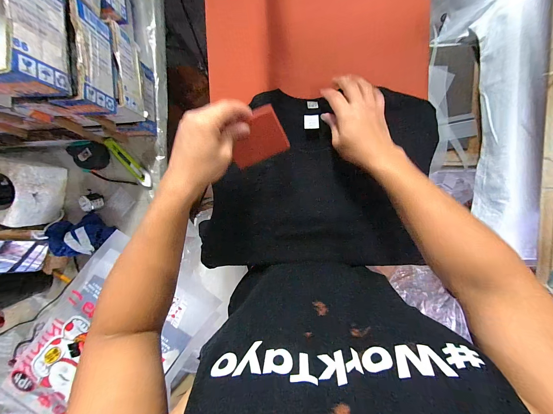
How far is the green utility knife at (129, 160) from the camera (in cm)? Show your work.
Opposite edges: (107, 137), (151, 187)
Physical size across the line of sight ≈ 16.9 cm
Apparent size = sqrt((151 - 107)^2 + (187 - 137)^2) = 67 px
Focal length ≈ 240 px
Distance = focal length * physical size / apparent size = 240 * 16.9 / 67 = 60.5 cm
